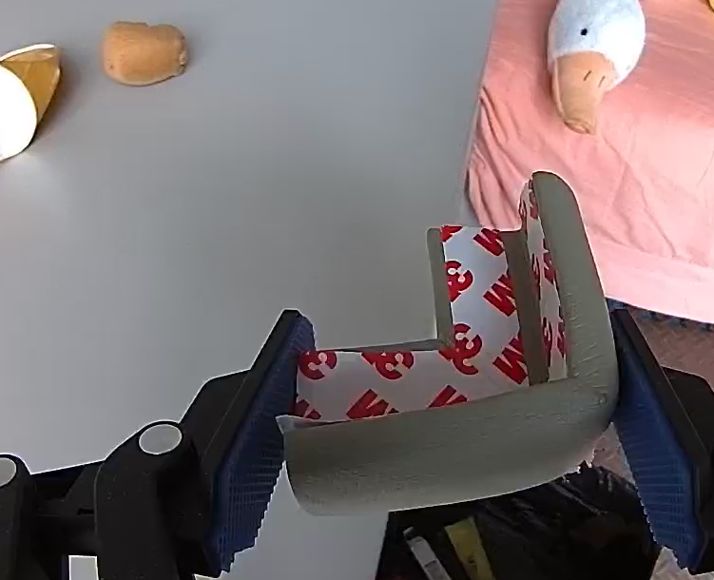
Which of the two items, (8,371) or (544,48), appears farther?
(544,48)

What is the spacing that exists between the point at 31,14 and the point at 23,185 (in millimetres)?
176

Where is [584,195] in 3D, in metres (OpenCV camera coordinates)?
(0.341, -0.139, 0.829)

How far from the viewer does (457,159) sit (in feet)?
0.831

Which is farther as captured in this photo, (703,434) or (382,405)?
(382,405)

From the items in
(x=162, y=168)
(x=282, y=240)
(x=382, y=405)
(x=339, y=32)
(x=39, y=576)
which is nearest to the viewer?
(x=39, y=576)

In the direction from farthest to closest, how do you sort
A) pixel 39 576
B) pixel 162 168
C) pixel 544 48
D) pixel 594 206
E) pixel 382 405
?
pixel 594 206 → pixel 544 48 → pixel 162 168 → pixel 382 405 → pixel 39 576

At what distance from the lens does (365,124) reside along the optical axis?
265 mm

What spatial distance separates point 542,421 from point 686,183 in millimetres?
825

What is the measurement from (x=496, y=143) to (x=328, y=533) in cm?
72.2

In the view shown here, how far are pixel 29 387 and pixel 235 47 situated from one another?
20.7 cm

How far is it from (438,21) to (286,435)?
0.951ft

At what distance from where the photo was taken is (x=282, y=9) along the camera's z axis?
1.054ft

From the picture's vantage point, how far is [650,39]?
2.592 ft

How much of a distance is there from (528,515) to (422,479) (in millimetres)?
831

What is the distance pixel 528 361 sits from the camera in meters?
0.117

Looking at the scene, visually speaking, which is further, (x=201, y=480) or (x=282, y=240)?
(x=282, y=240)

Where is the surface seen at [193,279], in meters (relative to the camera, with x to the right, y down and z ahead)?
(-0.062, -0.003, 0.218)

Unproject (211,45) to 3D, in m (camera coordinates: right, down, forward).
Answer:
(-0.085, -0.132, 0.301)

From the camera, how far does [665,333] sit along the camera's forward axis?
1.017m

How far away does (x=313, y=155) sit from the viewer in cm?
25.4

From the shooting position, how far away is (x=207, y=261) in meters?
0.222

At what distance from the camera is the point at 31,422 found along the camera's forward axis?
0.183 metres
